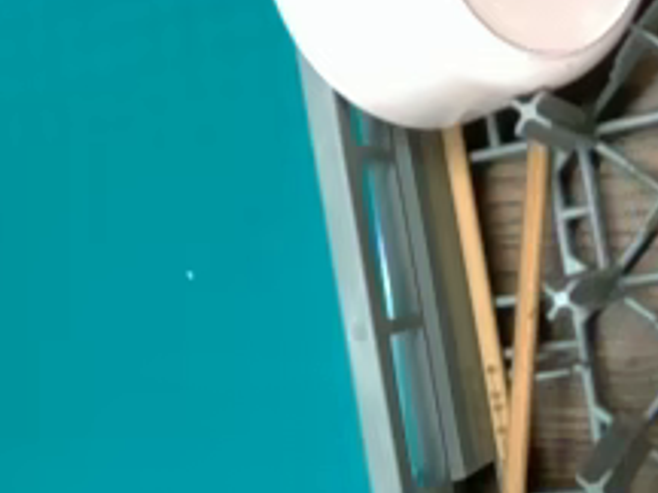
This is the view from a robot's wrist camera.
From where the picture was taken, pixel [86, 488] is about 44.4 centimeters away.
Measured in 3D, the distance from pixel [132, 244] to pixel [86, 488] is 11.4 centimeters.
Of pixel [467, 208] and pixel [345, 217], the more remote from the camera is pixel [467, 208].
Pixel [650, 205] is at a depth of 33.7 centimeters.
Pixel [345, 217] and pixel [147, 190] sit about 16.8 centimeters from each other.
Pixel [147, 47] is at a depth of 42.7 centimeters.
